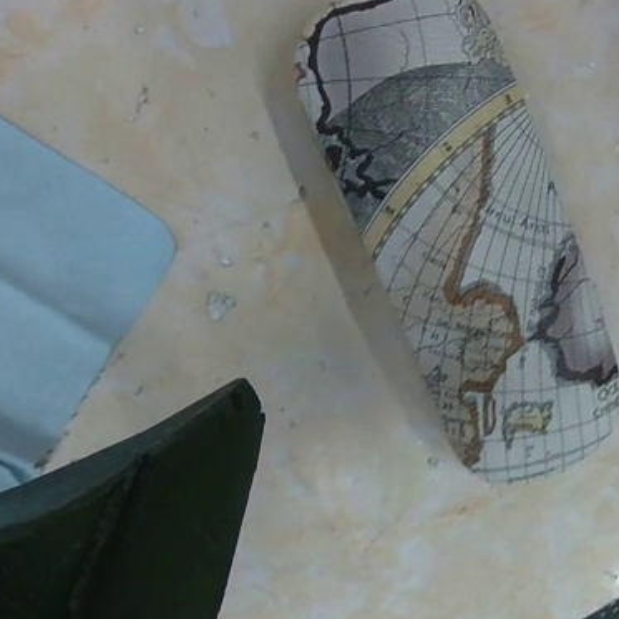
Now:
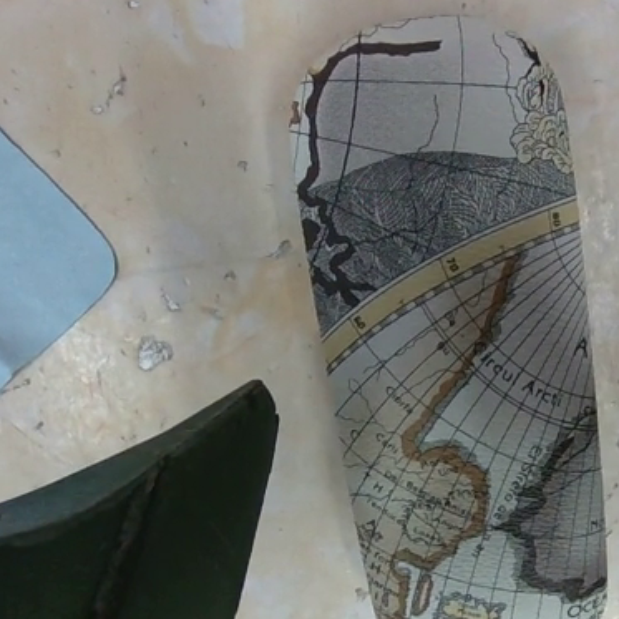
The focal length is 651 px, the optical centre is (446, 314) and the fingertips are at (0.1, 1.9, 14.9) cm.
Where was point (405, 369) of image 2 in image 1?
[433, 234]
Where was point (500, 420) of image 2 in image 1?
[511, 254]
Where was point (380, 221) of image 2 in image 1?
[387, 129]
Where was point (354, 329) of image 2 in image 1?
[387, 216]
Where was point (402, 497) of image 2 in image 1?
[455, 337]
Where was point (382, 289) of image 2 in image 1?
[401, 179]
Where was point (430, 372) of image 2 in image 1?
[451, 232]
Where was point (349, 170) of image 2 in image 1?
[354, 99]
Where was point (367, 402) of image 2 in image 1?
[410, 270]
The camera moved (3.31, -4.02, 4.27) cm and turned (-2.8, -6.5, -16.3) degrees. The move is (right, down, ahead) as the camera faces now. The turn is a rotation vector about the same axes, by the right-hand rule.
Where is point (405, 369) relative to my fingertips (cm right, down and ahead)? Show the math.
Match in image 1: (433, 234)
Lens distortion: small
Corrected for the turn = (433, 234) rotated by (2.8, 6.5, 16.3) degrees = (534, 211)
Shift in y = 211 - 369 = -158 px
Pixels from centre = 211 - 314 = -103 px
Depth = (focal length × move down - pixels from centre × move ahead) / shift = (651 × (-4.02) - (-103) × 4.27) / (-158) = (-2617.02 - (-439.81)) / (-158) = -2177.21 / (-158) = 13.8 cm
Right of the camera = (x - centre x) × depth / focal length = (405 - 446) × 13.8 / 651 = -0.9 cm
Down from the camera = (y - centre y) × depth / focal length = (369 - 314) × 13.8 / 651 = 1.2 cm
Offset = (right, down, depth) - fingertips = (-0.9, 1.2, 13.8) - (0.1, 1.9, 14.9) = (-1.0, -0.7, -1.1) cm
Between the fingers? maybe
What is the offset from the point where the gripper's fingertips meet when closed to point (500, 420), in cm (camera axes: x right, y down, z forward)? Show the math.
Match in image 1: (511, 254)
Lens distortion: small
Corrected for the turn = (511, 254) rotated by (2.8, 6.5, 16.3) degrees = (606, 252)
Shift in y = 252 - 420 = -168 px
Pixels from centre = 252 - 314 = -62 px
Depth = (focal length × move down - pixels from centre × move ahead) / shift = (651 × (-4.02) - (-62) × 4.27) / (-168) = (-2617.02 - (-264.74)) / (-168) = -2352.28 / (-168) = 14.0 cm
Right of the camera = (x - centre x) × depth / focal length = (500 - 446) × 14.0 / 651 = 1.2 cm
Down from the camera = (y - centre y) × depth / focal length = (420 - 314) × 14.0 / 651 = 2.3 cm
Offset = (right, down, depth) - fingertips = (1.2, 2.3, 14.0) - (0.1, 1.9, 14.9) = (1.1, 0.4, -0.9) cm
Between the fingers? yes
